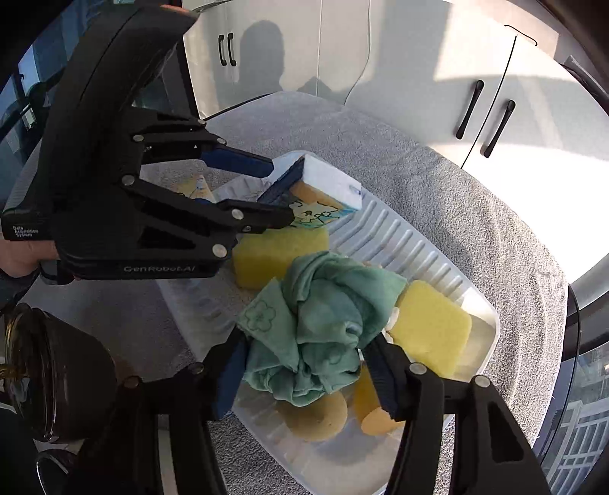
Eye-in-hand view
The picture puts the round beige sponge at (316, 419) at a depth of 10.2 centimetres.
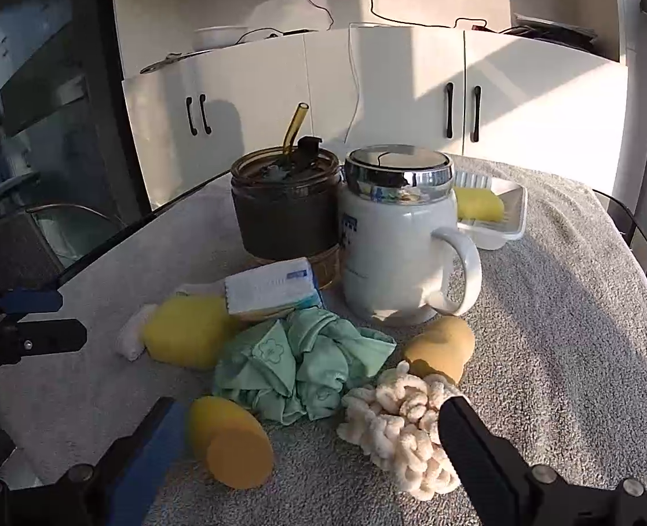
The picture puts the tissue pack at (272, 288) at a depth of 20.1 centimetres.
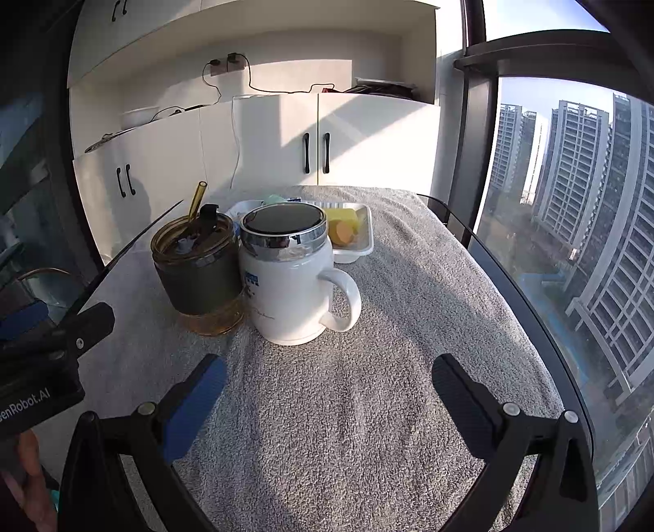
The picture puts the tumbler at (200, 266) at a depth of 19.3 centimetres.
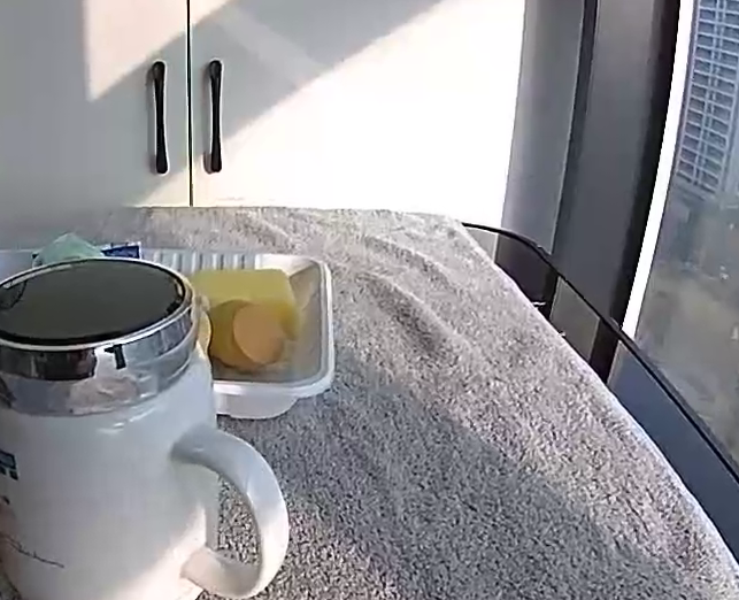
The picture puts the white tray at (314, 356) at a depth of 38.5 centimetres.
